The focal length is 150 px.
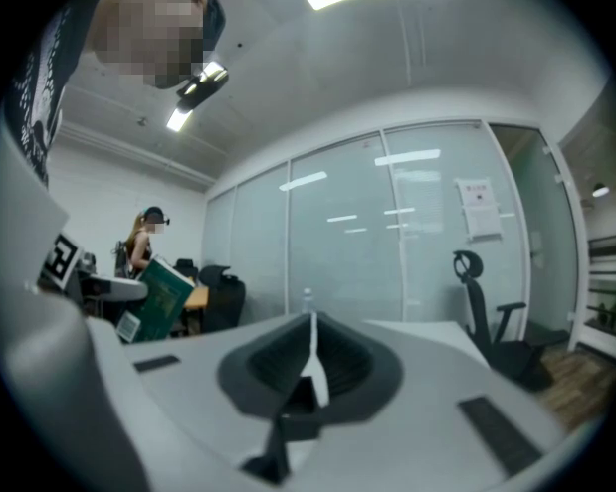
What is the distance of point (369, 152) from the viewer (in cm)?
122.6

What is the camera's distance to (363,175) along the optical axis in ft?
4.063

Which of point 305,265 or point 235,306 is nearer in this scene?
point 235,306

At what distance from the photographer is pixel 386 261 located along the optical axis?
1.079m

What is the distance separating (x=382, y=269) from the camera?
1.089 metres

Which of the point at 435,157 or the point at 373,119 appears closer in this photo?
the point at 435,157

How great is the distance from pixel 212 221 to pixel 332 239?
2.440 m

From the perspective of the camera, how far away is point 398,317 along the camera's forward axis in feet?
3.220

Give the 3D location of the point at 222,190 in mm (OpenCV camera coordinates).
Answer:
(-1621, -1042, 2502)

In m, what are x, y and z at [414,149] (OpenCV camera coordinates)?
(0.949, -0.862, 1.010)

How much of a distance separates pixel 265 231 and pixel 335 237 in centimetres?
90.5

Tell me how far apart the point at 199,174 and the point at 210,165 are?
0.680 metres

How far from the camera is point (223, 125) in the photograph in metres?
2.026

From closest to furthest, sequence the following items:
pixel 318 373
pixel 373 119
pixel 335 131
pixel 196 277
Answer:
pixel 318 373 < pixel 373 119 < pixel 335 131 < pixel 196 277

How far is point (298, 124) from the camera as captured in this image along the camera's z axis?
5.796 ft

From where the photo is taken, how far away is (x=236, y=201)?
2.206 metres

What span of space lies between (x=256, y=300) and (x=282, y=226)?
0.970 m
